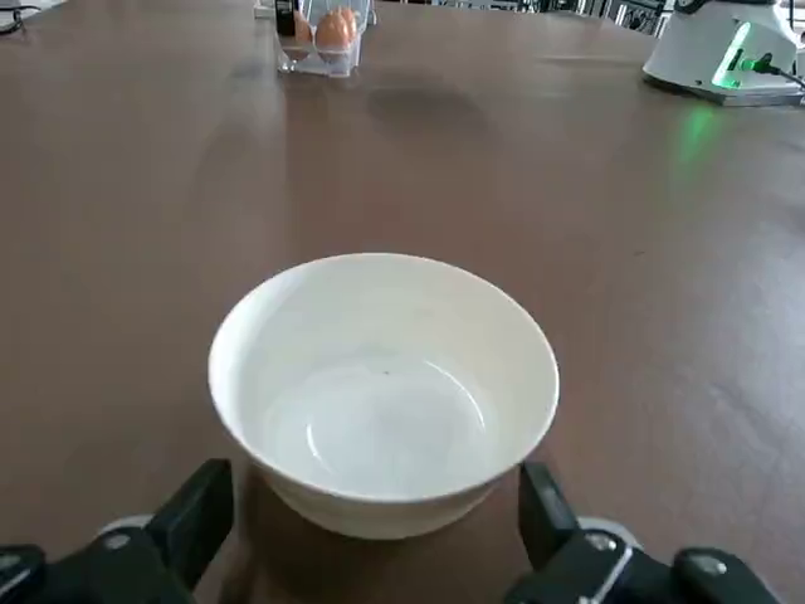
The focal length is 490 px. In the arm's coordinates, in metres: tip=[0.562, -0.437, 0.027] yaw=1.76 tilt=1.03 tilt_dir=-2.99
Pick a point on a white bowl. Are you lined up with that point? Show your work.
White bowl: pixel (384, 391)
Where the gripper would land if it went straight down: (376, 515)
Gap right in the picture ≈ 0.000 m
Gap up in the picture ≈ 0.053 m
Picture right, in the arm's axes = (cos(yaw), sin(yaw)) = (cos(1.76), sin(1.76)) = (-0.188, 0.982)
Picture up, in the arm's axes = (-sin(yaw), cos(yaw)) = (-0.982, -0.188)
Move = gap right × picture right + gap up × picture up = 0.000 × (-0.188, 0.982) + 0.053 × (-0.982, -0.188) = (-0.052, -0.010) m
New position = tip + move = (0.562, -0.437) + (-0.052, -0.010) = (0.510, -0.447) m
Distance to move = √((-0.052)² + (-0.010)²) = 0.053 m
Lined up (within 0.02 m)? 0.053 ≥ 0.02, so no
